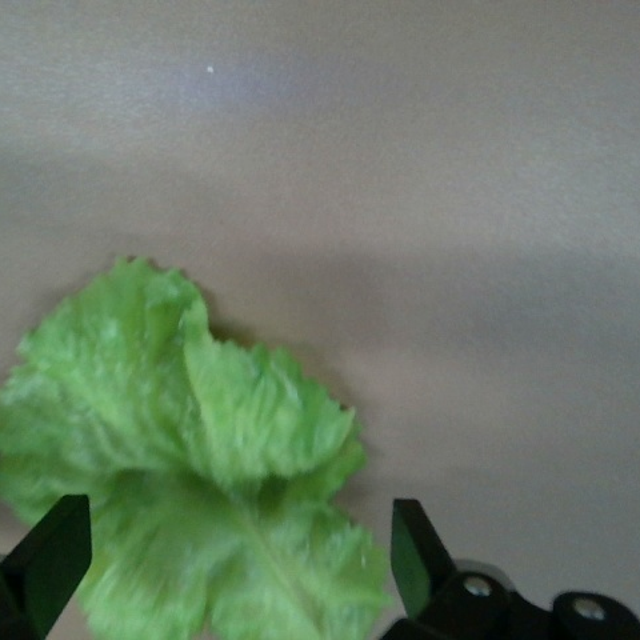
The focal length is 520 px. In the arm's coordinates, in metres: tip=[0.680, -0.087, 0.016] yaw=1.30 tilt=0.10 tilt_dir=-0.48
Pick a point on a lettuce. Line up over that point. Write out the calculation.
Lettuce: at (210, 456)
Spot straight below the gripper: (246, 503)
Gap right in the image ≈ -0.011 m
Gap up in the image ≈ 0.018 m
Image right, in the arm's axes = (cos(yaw), sin(yaw)) = (cos(1.30), sin(1.30)) = (0.267, 0.964)
Image up, in the arm's axes = (-sin(yaw), cos(yaw)) = (-0.964, 0.267)
Move = gap right × image right + gap up × image up = -0.011 × (0.267, 0.964) + 0.018 × (-0.964, 0.267) = (-0.020, -0.006) m
Target = tip + move = (0.680, -0.087) + (-0.020, -0.006) = (0.660, -0.093) m
Length of the move = √((-0.020)² + (-0.006)²) = 0.021 m
Lined up to begin with (within 0.02 m)? 0.021 ≥ 0.02, so no
